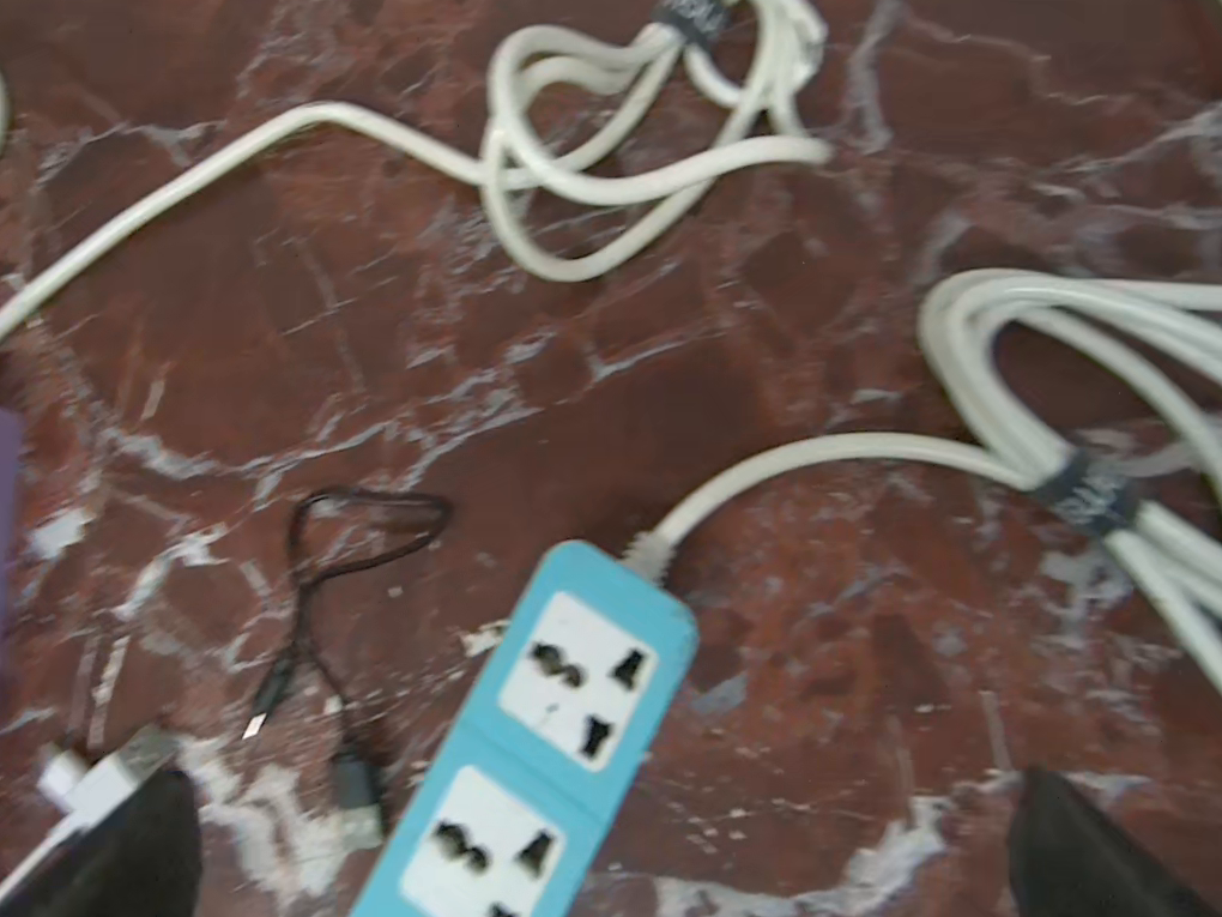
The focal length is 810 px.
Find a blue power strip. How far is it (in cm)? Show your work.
Pixel: (533, 765)
Edges: (418, 791), (581, 881)
Span in the image = √((581 − 418)² + (881 − 791)²) = 186 px
Actual span ≈ 4.9 cm
Depth = focal length × actual span / span in the image = 810 × 4.9 / 186 = 21.3 cm
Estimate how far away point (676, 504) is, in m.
0.267
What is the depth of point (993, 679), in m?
0.243
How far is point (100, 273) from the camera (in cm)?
31.6
